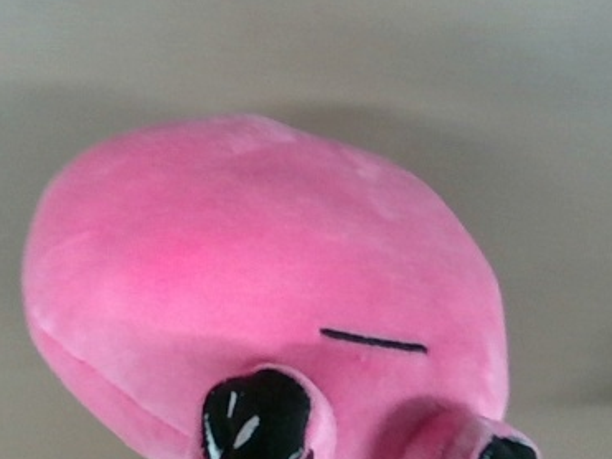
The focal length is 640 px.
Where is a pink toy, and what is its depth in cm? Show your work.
Position in the image: (221, 260)
Opposite edges: (85, 403), (503, 334)
Apparent size = sqrt((503 - 85)**2 + (403 - 334)**2) = 424 px
Physical size ~ 12.7 cm
Depth = focal length * physical size / apparent size = 640 * 12.7 / 424 = 19.2 cm
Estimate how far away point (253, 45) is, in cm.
35.6
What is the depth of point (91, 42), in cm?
34.5
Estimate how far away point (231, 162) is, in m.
0.217
